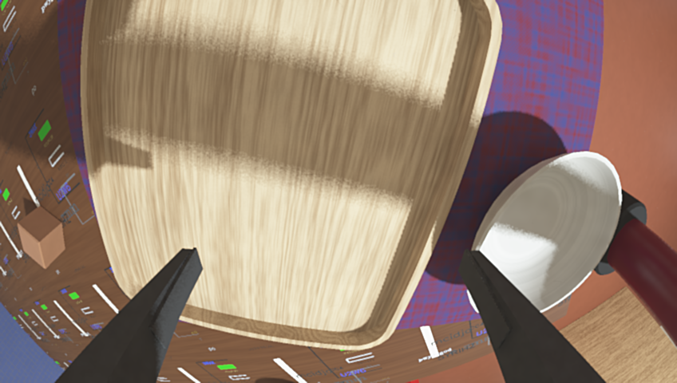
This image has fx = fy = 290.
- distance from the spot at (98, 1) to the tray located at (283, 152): 16 centimetres
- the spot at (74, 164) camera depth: 17 centimetres
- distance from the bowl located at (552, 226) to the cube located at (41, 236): 45 centimetres
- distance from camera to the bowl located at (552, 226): 19 centimetres
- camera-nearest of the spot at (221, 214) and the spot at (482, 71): The spot at (482, 71)
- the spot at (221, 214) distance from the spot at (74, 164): 14 centimetres
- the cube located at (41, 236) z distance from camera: 16 centimetres
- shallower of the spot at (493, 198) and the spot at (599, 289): The spot at (493, 198)
